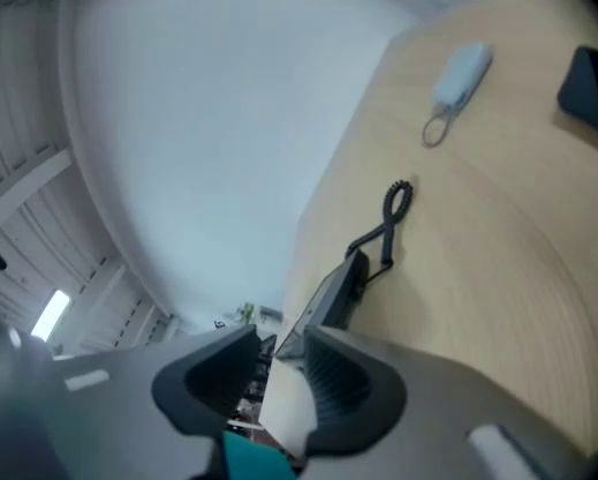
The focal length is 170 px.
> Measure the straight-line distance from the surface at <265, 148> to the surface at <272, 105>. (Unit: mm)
197
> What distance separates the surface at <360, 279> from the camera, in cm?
24.5
